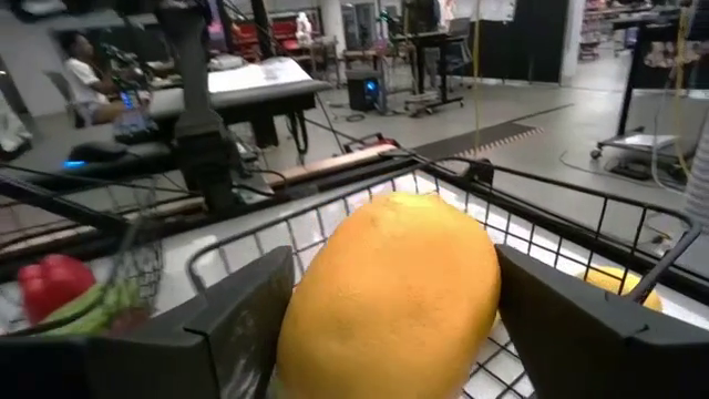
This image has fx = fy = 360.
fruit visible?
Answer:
yes
